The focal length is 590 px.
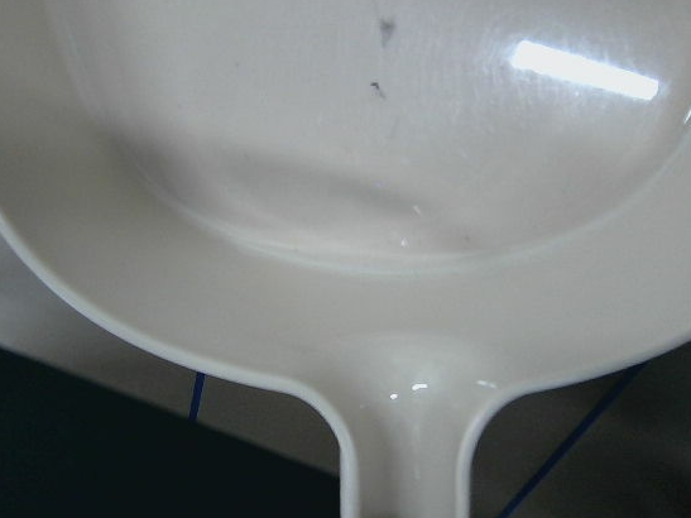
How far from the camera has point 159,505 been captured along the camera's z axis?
589mm

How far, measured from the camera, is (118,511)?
58.2cm

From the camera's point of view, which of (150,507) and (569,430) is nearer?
(569,430)

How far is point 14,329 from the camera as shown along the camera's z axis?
0.62 metres

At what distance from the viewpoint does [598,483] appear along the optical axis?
558mm

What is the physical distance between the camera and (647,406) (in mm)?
500

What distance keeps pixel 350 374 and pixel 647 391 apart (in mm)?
399

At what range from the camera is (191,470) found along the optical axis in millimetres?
610

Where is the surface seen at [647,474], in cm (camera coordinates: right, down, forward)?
(28.0, 20.0, 53.7)

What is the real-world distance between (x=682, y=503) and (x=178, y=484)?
49.1cm

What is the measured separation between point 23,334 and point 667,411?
0.63 meters

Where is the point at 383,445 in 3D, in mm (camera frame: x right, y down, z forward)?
(12, 59, 184)

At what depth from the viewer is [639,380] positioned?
49.1 centimetres

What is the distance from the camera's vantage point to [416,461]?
18.3 cm

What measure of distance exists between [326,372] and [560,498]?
1.589 feet

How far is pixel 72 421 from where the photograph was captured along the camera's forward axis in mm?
617

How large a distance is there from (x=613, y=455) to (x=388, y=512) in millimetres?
442

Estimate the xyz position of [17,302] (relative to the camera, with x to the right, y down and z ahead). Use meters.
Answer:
(-0.333, 0.044, 0.604)

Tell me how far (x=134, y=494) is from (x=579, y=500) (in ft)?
1.45
